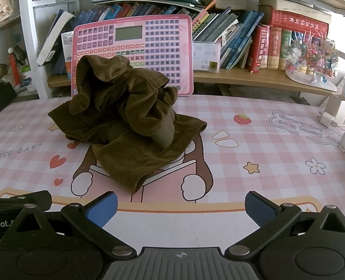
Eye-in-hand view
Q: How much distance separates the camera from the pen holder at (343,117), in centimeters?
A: About 35.9 cm from the camera.
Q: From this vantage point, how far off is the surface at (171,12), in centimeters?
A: The camera is 43.8 cm from the surface at (171,12).
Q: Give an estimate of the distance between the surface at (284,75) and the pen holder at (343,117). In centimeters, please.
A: That's roughly 22.9 cm.
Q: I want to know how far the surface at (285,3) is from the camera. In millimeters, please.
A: Around 370 mm.
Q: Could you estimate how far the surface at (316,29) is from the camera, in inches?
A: Estimated at 16.2 in.
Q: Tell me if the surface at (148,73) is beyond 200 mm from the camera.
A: Yes
